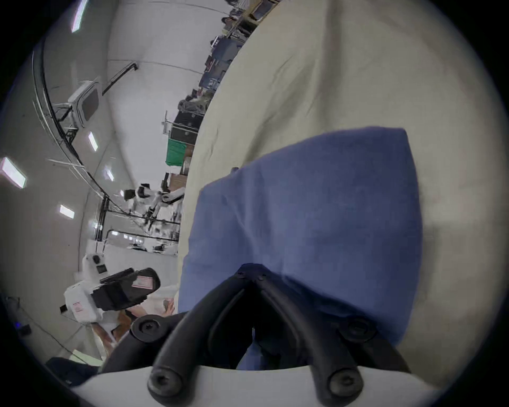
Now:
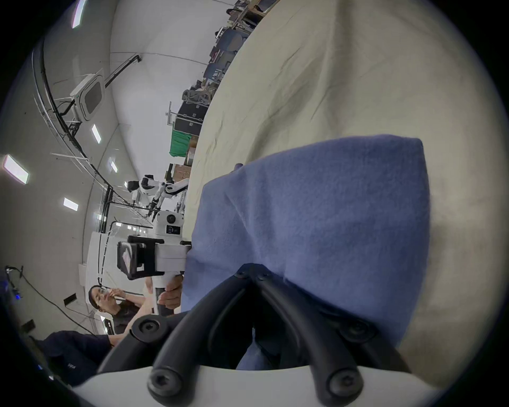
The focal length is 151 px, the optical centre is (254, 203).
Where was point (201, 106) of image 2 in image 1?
[197, 115]
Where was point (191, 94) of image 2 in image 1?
[186, 105]
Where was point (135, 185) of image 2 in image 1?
[131, 194]
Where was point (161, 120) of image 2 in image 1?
[157, 129]
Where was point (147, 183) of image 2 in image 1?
[143, 192]
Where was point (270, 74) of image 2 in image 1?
[264, 81]
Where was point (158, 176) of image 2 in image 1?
[154, 185]
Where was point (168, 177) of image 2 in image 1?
[164, 186]
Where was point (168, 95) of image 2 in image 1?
[164, 104]
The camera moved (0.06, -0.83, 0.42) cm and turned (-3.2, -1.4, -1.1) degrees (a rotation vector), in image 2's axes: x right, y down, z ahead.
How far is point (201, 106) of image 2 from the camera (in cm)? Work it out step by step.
In image 1: (197, 115)
Lens distortion: too large to triangulate
Depth by eye: about 471.6 cm
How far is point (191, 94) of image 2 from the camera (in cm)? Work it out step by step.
In image 1: (186, 105)
Lens distortion: too large to triangulate
Depth by eye: about 289.0 cm
